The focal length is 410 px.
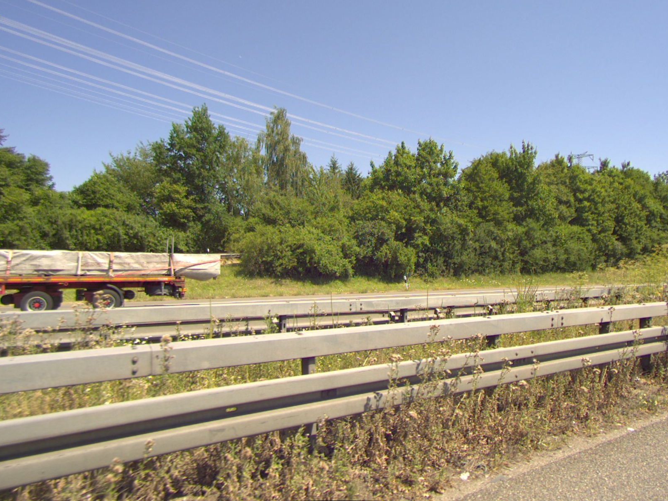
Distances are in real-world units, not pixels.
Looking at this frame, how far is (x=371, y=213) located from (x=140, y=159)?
2688 centimetres

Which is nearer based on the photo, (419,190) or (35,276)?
(35,276)

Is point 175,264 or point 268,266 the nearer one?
point 175,264

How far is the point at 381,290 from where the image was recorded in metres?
24.0

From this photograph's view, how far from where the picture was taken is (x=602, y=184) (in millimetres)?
54068

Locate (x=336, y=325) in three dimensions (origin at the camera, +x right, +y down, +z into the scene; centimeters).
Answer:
(4, 90, 517)

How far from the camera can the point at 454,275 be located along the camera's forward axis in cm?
3567

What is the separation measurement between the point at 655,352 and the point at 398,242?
2535 centimetres

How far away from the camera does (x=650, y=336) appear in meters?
5.18

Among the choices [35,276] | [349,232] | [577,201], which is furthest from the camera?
[577,201]

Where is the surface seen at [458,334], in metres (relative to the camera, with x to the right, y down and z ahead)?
(1.12, 0.73, 3.70)

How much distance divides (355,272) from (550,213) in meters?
23.6

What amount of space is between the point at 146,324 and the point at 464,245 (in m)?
34.7

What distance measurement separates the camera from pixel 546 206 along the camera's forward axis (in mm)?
42150

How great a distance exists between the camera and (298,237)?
28.0 metres

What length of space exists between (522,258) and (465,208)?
8.79 meters

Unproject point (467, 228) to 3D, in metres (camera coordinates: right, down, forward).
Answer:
(11.67, -1.83, 35.70)

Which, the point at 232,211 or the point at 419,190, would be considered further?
the point at 232,211

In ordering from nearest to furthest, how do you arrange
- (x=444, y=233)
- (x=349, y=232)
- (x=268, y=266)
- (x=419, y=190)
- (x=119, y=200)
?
(x=268, y=266) < (x=349, y=232) < (x=444, y=233) < (x=419, y=190) < (x=119, y=200)

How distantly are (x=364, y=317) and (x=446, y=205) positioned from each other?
115ft

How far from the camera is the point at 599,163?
62.2 m

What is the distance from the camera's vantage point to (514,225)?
129 ft

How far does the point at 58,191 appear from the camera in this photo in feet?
128
